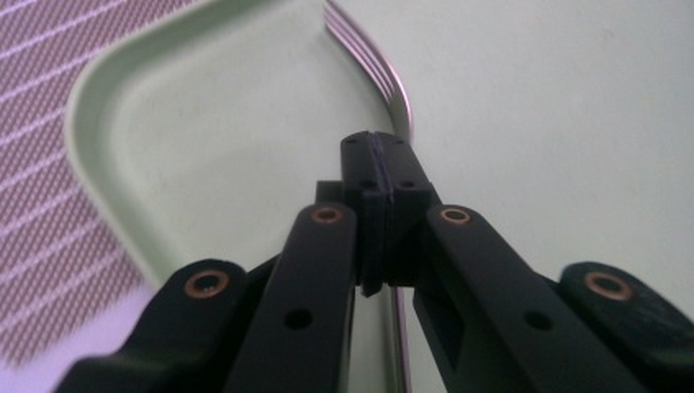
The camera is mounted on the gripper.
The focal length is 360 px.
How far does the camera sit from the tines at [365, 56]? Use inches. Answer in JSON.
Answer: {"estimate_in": 5}
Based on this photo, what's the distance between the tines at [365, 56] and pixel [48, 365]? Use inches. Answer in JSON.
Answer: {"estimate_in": 6}
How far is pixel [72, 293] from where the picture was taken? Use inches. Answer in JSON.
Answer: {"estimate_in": 4}
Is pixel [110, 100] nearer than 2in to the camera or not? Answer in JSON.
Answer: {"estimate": false}
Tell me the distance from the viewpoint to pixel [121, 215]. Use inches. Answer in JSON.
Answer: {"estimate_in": 4}
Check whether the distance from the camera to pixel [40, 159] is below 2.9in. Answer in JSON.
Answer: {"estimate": false}
